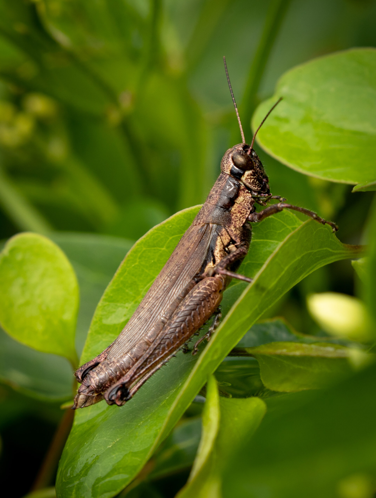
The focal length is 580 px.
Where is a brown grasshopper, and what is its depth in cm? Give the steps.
Position in the image: (187, 279)
Opposite edges: (88, 406), (279, 99)
Size in pixels = sqrt((279 - 88)^2 + (406 - 99)^2) = 362 px
True size ≈ 3.3 cm
Depth = focal length * true size / size in pixels = 580 * 3.3 / 362 = 5.3 cm
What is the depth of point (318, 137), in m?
0.047
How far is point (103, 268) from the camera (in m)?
0.066
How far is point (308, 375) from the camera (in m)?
0.041
